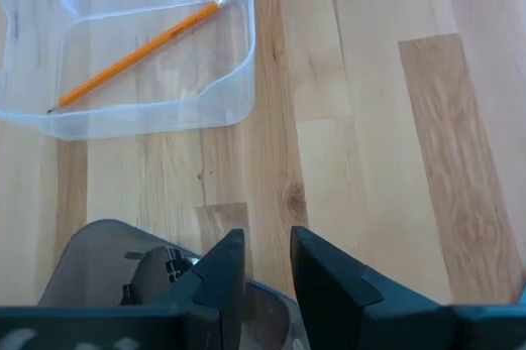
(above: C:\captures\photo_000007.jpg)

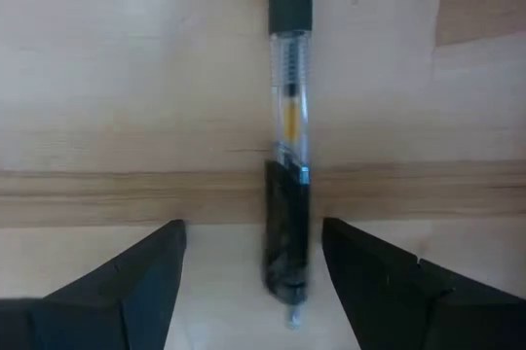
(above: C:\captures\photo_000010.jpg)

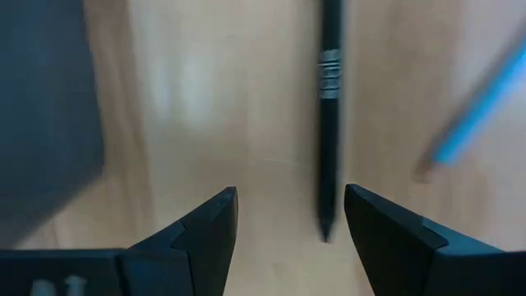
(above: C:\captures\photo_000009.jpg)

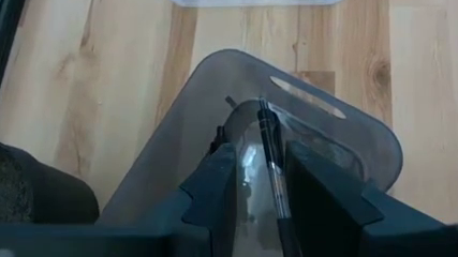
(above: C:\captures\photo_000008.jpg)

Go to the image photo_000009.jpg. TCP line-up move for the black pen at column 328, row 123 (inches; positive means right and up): 1, 1
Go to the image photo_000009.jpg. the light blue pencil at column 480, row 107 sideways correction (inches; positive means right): 3
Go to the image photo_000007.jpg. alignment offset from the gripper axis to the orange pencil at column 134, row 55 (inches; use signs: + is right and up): -4, 3
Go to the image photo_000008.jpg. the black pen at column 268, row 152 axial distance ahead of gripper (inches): 6
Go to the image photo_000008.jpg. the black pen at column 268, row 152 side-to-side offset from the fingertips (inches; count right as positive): 1
